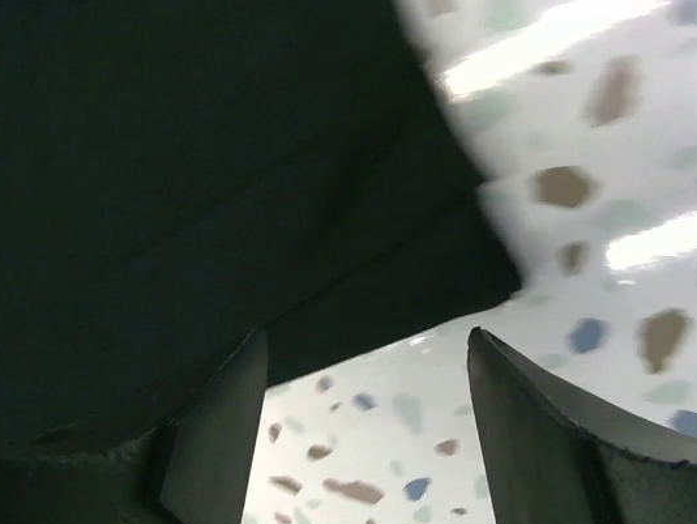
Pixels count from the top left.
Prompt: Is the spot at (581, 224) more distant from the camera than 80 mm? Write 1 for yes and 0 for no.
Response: 1

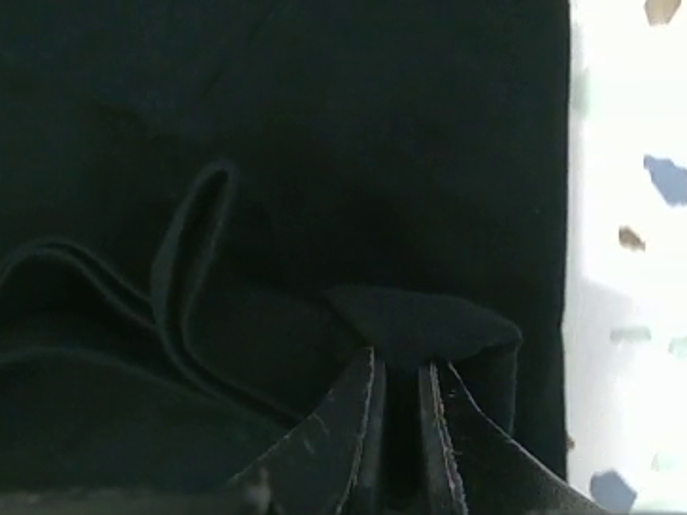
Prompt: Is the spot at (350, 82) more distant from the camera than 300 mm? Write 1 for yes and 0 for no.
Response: 0

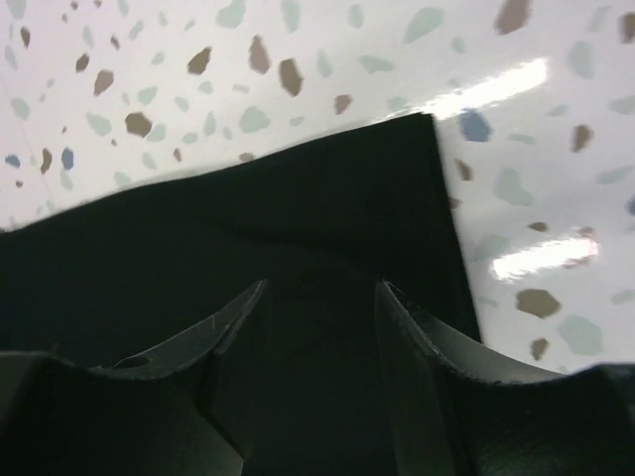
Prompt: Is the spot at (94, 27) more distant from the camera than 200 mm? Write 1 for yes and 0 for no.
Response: 1

